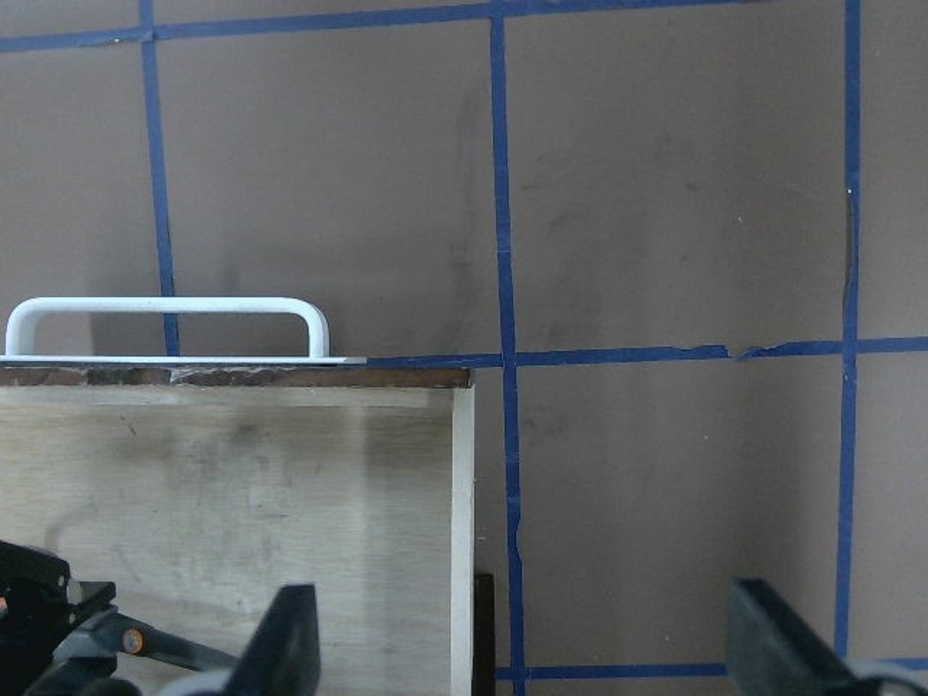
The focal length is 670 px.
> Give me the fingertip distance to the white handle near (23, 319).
Something like 0.315 m.
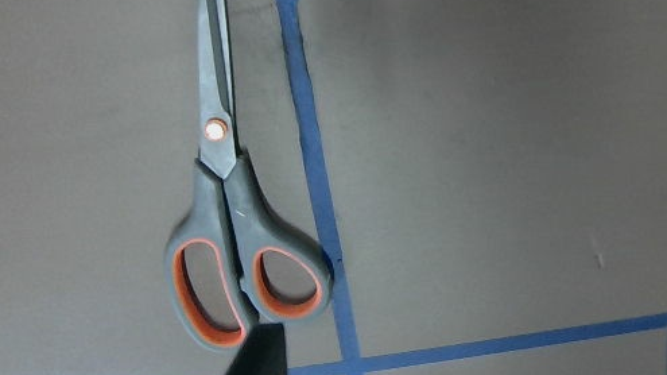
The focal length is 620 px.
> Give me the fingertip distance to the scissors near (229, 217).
Something like 0.182 m.
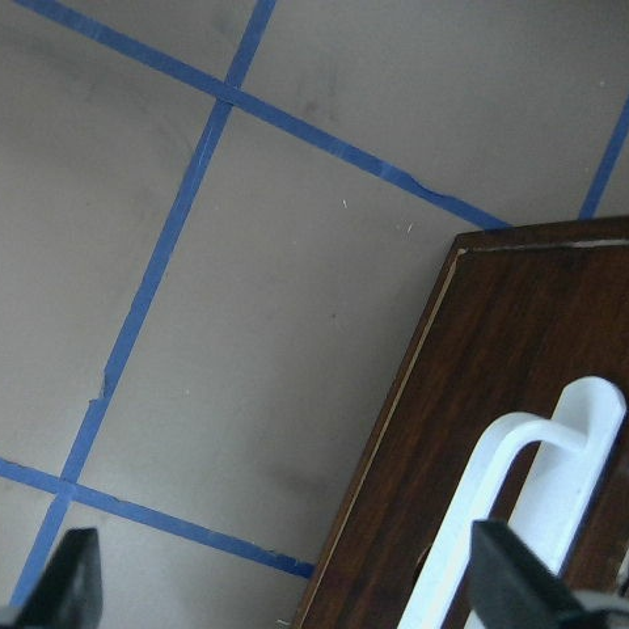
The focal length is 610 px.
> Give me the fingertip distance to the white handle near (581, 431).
Something like 0.122 m.
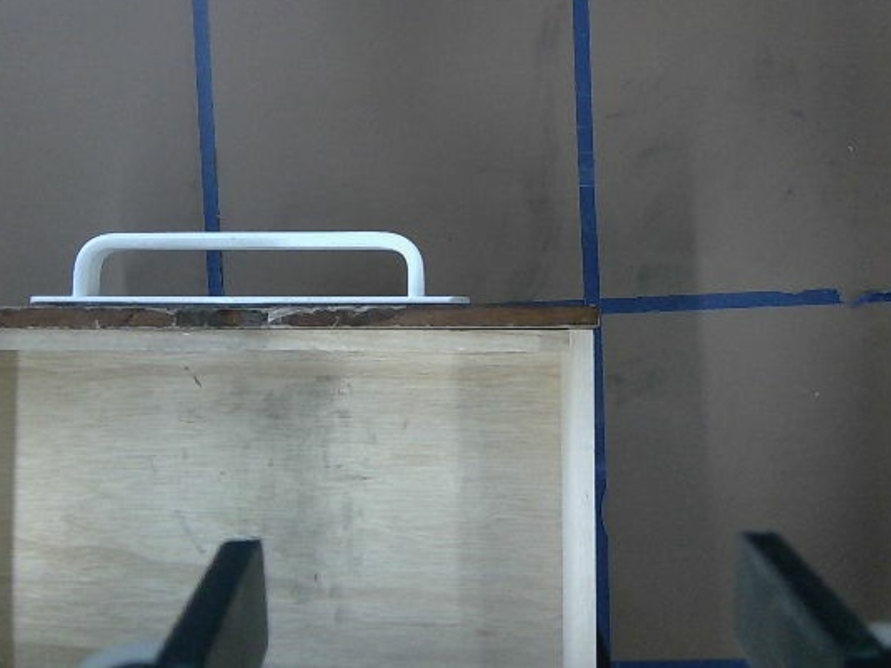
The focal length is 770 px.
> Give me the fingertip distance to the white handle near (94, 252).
Something like 0.277 m.
